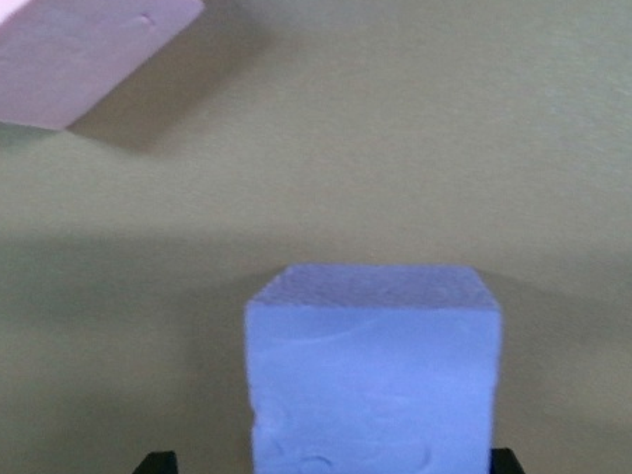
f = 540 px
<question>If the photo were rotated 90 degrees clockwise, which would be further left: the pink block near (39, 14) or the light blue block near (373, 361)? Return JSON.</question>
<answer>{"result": "the light blue block"}</answer>
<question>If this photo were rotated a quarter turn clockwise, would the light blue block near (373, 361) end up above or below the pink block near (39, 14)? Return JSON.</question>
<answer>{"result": "below"}</answer>
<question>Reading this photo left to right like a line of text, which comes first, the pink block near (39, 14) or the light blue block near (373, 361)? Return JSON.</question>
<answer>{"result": "the pink block"}</answer>
